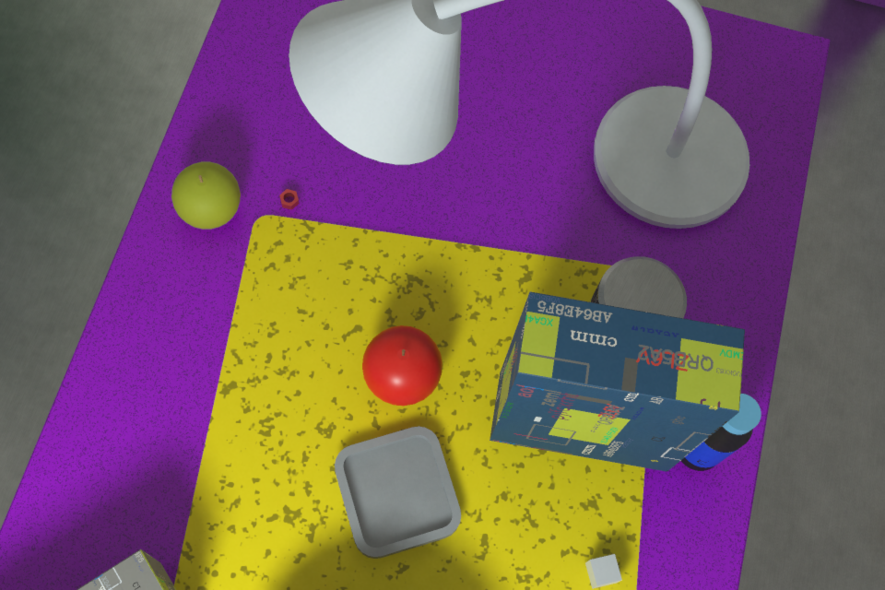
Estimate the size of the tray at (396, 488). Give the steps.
Real size ≈ 9.8 cm
Edges: (381, 436), (413, 546)
Size in pixels = sqrt((413 - 381)^2 + (546 - 436)^2) = 115 px
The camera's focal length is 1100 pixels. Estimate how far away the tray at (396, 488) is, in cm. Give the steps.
Depth = focal length * real size / size in pixels = 1100 * 9.8 / 115 = 93.7 cm
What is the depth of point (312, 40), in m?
0.787
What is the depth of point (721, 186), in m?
1.048
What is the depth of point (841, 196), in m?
1.954
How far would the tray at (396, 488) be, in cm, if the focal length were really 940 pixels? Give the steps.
Depth = focal length * real size / size in pixels = 940 * 9.8 / 115 = 80.1 cm
